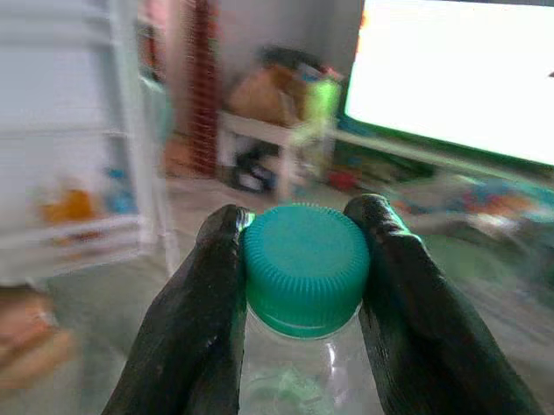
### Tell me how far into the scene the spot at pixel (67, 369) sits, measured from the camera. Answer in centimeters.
94.8

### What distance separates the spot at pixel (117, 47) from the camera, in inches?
30.0

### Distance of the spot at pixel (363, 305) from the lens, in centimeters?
8.5

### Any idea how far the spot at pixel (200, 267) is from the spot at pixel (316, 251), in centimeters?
2.7

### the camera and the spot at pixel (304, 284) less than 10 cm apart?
Yes.

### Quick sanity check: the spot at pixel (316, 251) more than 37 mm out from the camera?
Yes.

